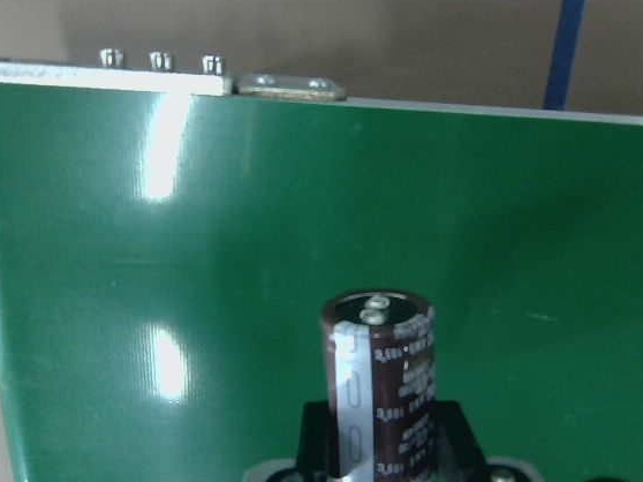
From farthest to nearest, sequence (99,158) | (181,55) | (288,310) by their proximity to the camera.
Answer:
(181,55) → (288,310) → (99,158)

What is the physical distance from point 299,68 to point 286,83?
2.39 inches

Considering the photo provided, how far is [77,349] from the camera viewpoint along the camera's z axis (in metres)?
0.18

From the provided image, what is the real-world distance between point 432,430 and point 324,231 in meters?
0.07

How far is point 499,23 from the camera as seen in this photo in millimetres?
219

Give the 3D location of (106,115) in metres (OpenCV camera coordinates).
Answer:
(-0.062, -0.036, 0.155)

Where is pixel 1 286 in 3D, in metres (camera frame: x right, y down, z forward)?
(-0.100, 0.014, 0.169)

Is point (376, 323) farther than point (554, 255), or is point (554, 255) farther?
point (554, 255)

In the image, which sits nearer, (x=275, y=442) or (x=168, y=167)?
(x=168, y=167)

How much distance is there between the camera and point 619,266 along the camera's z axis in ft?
0.60

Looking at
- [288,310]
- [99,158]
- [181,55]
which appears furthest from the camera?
[181,55]

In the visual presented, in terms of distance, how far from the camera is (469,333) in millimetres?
187

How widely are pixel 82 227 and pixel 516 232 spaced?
13.9cm

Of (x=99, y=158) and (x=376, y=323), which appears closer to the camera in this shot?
(x=376, y=323)

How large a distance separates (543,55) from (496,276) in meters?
0.11

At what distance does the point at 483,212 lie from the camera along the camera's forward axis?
173mm

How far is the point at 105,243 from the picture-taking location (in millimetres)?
168

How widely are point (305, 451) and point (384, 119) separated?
0.316ft

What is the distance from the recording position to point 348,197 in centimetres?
16.9

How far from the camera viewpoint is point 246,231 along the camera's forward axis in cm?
17.0

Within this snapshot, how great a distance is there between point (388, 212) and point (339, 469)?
7.8 centimetres

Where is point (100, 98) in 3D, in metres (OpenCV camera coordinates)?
(-0.063, -0.040, 0.153)

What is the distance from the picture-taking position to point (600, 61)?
0.23 meters
